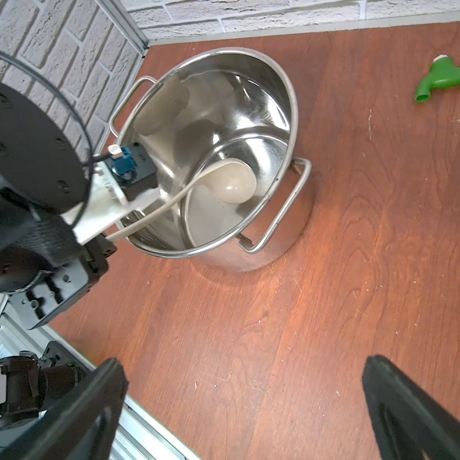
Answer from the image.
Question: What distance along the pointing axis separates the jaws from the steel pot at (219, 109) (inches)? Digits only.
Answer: 16.9

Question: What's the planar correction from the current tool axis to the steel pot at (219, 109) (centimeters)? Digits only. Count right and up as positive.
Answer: [-5.3, 5.6]

